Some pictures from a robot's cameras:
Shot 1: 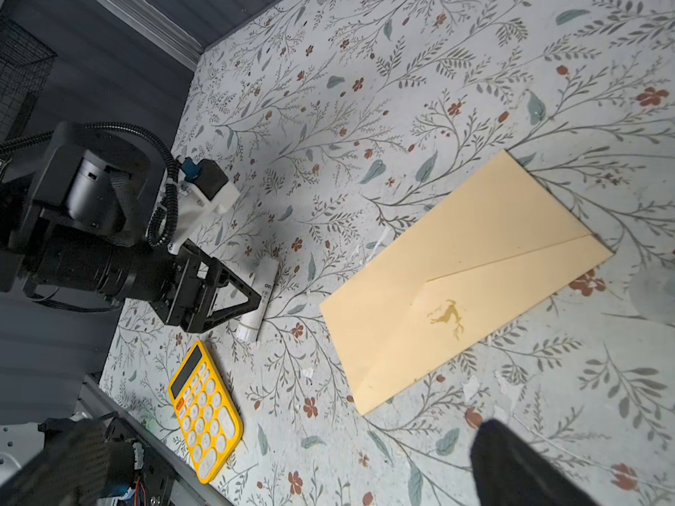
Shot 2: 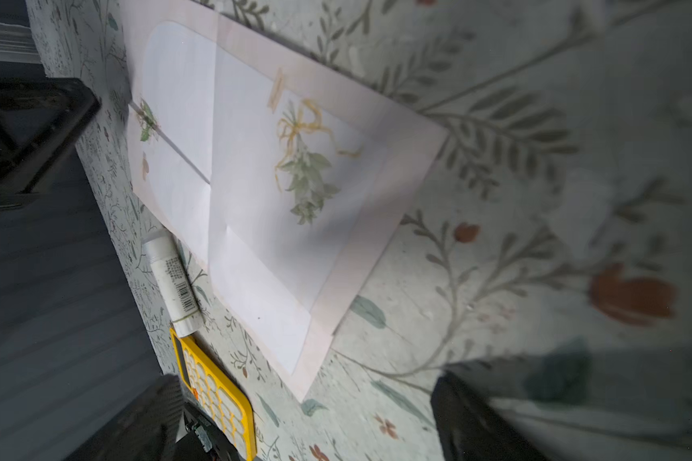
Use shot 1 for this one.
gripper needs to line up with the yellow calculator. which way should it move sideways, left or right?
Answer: Left.
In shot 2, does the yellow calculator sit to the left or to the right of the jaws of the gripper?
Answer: Left.
